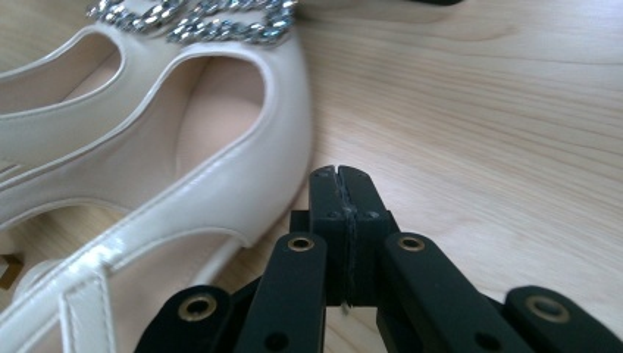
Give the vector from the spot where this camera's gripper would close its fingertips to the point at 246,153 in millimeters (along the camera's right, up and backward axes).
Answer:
(-34, 15, -14)

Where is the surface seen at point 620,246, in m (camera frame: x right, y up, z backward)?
(0.107, -0.024, -0.110)

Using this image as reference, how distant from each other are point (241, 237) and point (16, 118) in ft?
0.38

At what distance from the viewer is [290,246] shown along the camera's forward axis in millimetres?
71

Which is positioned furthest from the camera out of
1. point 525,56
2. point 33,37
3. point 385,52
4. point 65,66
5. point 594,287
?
point 33,37

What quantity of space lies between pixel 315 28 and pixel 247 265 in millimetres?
138

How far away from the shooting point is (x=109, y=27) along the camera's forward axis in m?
0.17

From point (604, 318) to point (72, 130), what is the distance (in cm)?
22.6

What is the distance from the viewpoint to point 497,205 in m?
0.13

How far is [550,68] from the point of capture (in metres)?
0.14

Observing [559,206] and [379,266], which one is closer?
[379,266]

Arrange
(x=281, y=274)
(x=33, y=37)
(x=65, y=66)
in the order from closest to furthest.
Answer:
(x=281, y=274) → (x=65, y=66) → (x=33, y=37)

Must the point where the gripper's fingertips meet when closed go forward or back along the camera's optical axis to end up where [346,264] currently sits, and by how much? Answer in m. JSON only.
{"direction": "back", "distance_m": 0.033}

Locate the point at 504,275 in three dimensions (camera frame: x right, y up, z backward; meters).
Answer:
(0.071, -0.037, -0.116)

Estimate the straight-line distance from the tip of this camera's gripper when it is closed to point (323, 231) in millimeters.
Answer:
35

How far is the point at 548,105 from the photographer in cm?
13.5

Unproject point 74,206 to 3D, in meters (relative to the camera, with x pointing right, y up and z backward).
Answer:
(-0.141, -0.018, -0.189)

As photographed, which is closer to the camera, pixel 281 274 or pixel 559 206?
pixel 281 274

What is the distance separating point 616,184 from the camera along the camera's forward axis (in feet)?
0.39

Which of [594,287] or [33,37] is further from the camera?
[33,37]

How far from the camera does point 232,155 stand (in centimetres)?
12.1

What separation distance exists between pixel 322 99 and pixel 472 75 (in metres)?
0.07

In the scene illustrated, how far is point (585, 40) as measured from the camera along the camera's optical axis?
14.0cm

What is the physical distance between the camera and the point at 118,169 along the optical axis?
0.15m

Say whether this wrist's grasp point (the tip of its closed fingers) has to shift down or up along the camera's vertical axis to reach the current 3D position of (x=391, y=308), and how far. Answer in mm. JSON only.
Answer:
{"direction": "down", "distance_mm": 23}

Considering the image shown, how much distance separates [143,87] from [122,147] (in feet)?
0.12

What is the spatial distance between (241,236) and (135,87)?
0.10 metres
